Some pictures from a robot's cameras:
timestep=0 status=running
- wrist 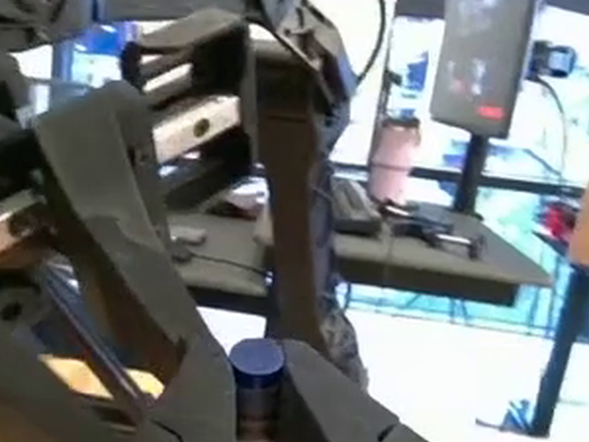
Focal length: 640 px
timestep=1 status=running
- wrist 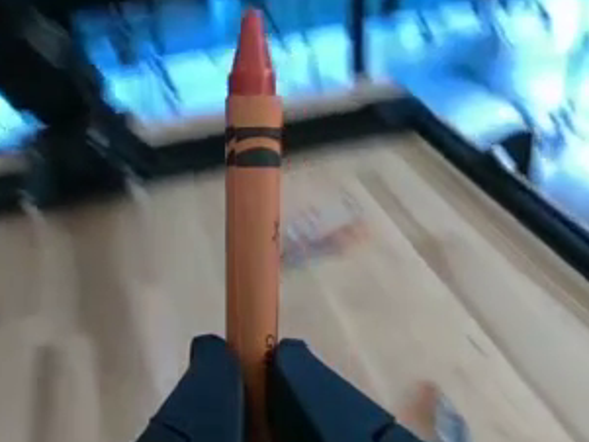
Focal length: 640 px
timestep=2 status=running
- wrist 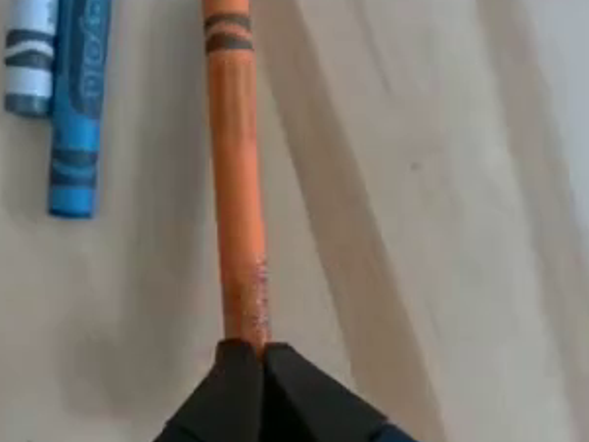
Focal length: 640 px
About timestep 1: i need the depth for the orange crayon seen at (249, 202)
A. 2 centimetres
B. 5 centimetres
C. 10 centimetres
C.

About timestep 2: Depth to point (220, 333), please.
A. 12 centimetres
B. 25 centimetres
A.

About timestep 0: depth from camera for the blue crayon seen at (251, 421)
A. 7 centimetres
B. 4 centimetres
A.

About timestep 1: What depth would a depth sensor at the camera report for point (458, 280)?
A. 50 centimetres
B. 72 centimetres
A.

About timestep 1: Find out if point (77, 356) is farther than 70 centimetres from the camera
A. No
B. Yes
A.

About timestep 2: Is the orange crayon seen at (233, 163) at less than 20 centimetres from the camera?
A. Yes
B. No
A.

